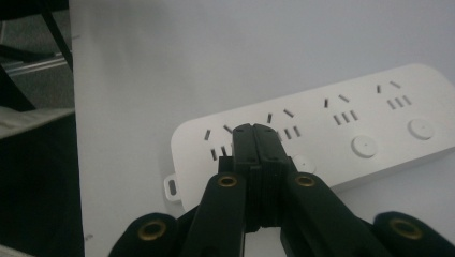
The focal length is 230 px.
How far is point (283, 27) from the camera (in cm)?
24.5
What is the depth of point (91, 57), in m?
0.22
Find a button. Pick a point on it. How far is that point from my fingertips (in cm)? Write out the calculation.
Where the fingertips would meet: at (245, 141), depth ≈ 11.2 cm
Button: at (364, 146), depth ≈ 14.4 cm
Forward = object depth - fingertip depth = 14.4 - 11.2 = 3.2 cm
Right of the fingertips ≈ 7.6 cm
Down from the fingertips ≈ 0.5 cm
Distance = √(forward² + right² + down²) = √(3.2² + 7.6² + 0.5²) = 8.3 cm
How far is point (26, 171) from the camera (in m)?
0.20
